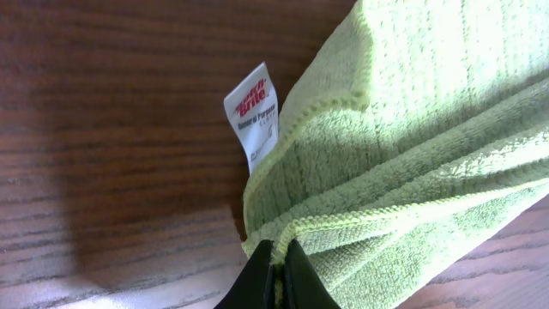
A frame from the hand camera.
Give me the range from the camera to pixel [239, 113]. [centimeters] 11.0
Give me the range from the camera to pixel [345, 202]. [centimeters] 13.3
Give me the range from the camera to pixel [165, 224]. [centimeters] 10.4
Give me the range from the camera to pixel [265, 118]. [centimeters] 10.9
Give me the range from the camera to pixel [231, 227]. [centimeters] 11.5
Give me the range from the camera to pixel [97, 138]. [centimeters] 9.2
